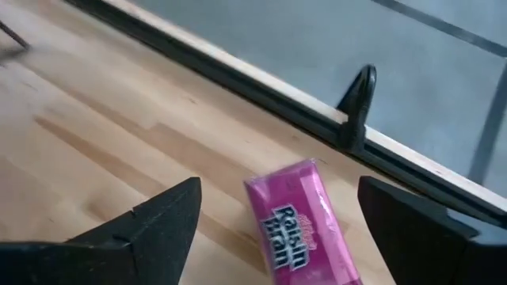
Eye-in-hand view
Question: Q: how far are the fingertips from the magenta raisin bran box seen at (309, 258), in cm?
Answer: Something like 8.0 cm.

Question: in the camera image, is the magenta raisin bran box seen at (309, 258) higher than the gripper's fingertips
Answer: No.

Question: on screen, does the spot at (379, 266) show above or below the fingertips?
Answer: The spot at (379, 266) appears below the fingertips in the frame.

